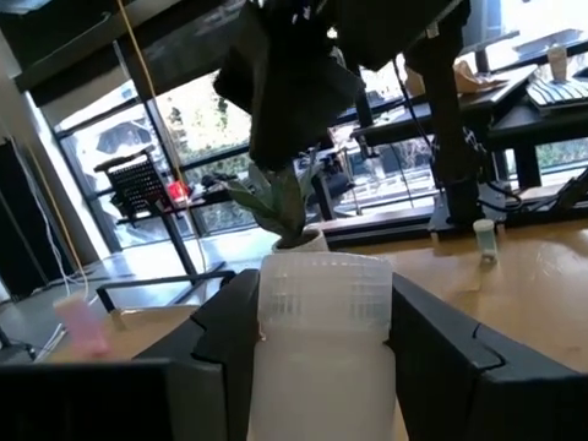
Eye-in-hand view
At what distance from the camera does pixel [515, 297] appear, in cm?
48.7 cm
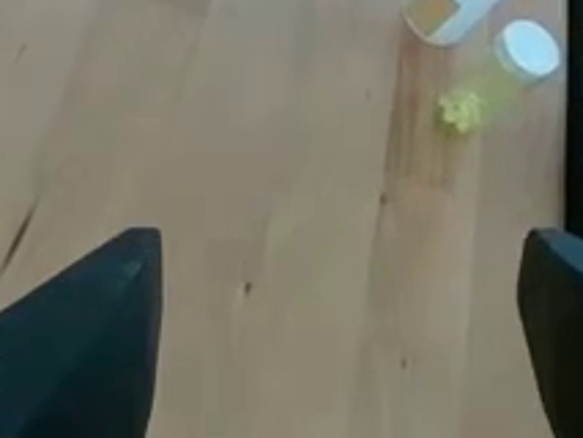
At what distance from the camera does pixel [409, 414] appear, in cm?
35.8 cm
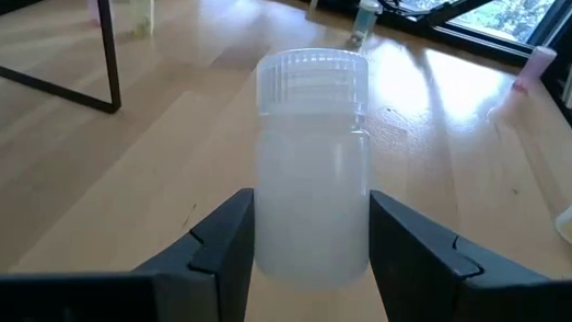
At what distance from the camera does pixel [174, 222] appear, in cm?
24.8 cm
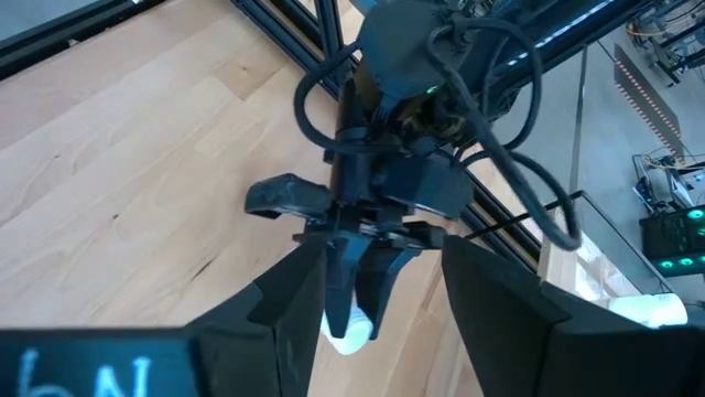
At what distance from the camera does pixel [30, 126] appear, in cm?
30.2 cm
